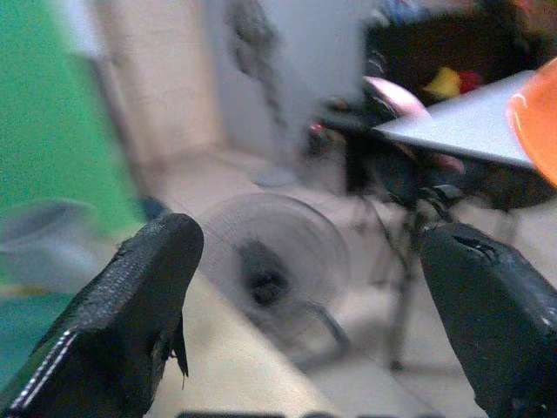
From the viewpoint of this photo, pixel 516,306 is 6.3 centimeters away.
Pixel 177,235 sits 8.2 centimeters from the camera.
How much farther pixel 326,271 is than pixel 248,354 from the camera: 64.9 centimeters.
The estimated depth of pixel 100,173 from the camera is 38.6 centimeters.
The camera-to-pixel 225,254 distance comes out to 86.7 centimeters.
